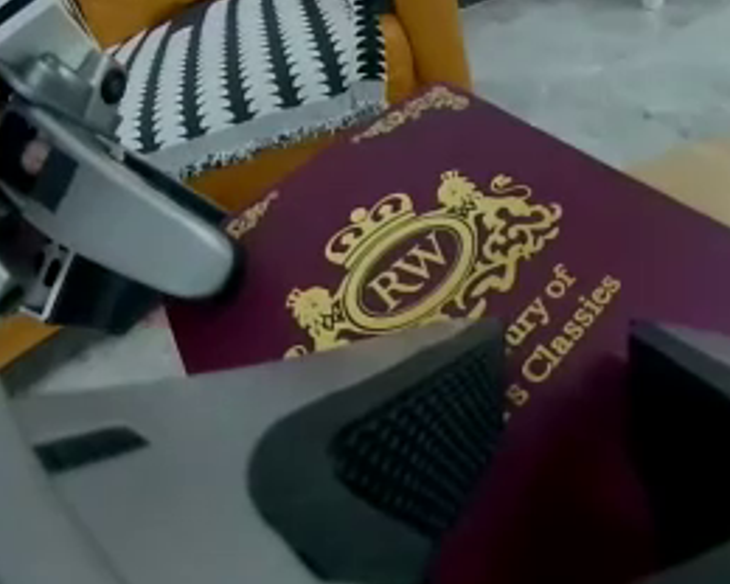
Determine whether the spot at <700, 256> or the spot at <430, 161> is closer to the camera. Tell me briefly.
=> I'd say the spot at <700, 256>.
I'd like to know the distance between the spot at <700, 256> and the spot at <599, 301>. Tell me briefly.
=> Around 3.3 cm.
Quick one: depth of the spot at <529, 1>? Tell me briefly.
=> Estimated at 107.6 cm.
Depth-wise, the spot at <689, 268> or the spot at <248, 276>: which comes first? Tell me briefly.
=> The spot at <689, 268>, by the look of it.
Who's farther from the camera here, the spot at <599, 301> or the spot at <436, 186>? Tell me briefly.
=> The spot at <436, 186> lies farther out.
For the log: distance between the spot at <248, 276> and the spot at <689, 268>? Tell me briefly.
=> Looks like 14.6 cm.
